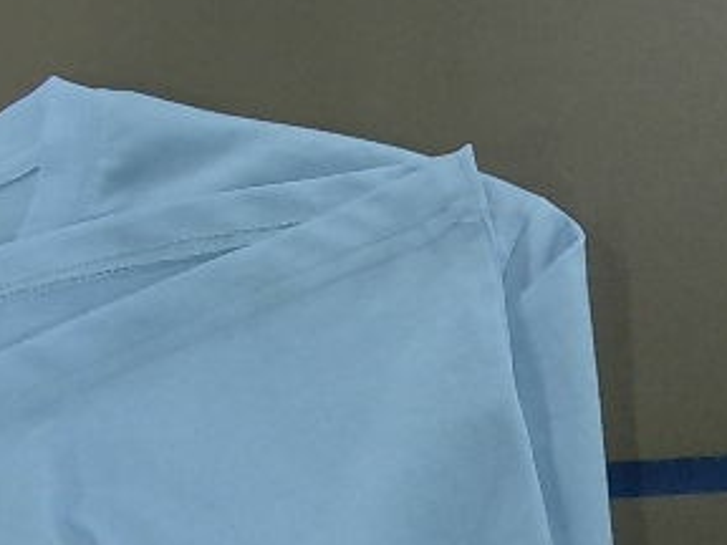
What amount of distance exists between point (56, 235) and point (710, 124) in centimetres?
20.6

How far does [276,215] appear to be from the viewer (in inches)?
14.39

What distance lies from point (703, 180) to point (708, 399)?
64 mm

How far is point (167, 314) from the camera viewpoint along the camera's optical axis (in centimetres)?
36.6

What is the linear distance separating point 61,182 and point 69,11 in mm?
60

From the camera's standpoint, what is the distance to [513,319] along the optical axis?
0.333 meters

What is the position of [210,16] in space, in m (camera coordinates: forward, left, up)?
(0.388, 0.049, 0.084)

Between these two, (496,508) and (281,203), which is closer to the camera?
(496,508)

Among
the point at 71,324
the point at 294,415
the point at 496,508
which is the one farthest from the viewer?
the point at 71,324

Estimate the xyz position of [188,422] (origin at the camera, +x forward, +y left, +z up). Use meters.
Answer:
(0.355, 0.051, -0.044)

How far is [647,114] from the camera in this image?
13.39 inches

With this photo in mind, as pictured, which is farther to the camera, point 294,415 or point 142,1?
point 142,1

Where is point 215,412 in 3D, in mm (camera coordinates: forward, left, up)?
(354, 43, -41)

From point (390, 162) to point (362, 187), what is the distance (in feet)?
0.038

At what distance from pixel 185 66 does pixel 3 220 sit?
0.247 ft

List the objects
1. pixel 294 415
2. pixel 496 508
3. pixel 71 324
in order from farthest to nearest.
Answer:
pixel 71 324, pixel 294 415, pixel 496 508

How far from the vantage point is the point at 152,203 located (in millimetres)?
379

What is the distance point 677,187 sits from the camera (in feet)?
1.092

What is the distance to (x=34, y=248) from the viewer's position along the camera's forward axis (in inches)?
15.13

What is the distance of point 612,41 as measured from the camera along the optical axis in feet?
1.142

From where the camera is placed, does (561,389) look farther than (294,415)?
No

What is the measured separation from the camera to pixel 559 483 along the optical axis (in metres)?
0.315
